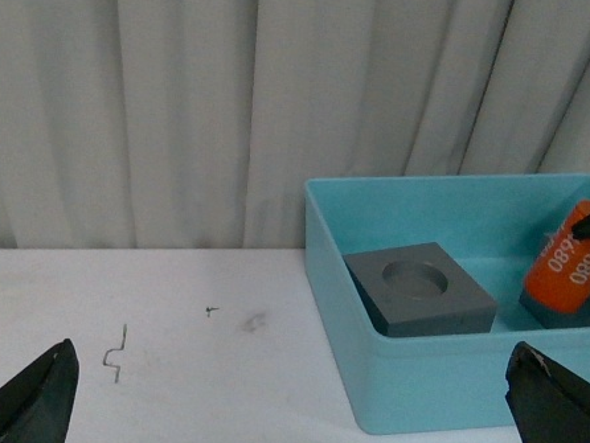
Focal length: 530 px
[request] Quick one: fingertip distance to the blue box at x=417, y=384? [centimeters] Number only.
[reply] 28.9
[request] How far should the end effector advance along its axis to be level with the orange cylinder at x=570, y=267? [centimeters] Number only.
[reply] 27.1
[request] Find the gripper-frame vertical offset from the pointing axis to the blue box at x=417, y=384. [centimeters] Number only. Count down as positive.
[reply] 19.4
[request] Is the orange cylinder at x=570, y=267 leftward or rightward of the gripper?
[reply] right
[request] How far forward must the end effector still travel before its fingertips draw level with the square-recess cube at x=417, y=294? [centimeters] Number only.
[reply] 26.1
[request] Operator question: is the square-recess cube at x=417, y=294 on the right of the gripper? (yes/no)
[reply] Yes.
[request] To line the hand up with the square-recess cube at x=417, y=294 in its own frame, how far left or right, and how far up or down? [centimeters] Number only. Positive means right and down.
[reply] [13.7, 17.8]
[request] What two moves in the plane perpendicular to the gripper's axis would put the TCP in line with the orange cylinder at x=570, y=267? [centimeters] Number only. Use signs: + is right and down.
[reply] [26.1, 16.1]
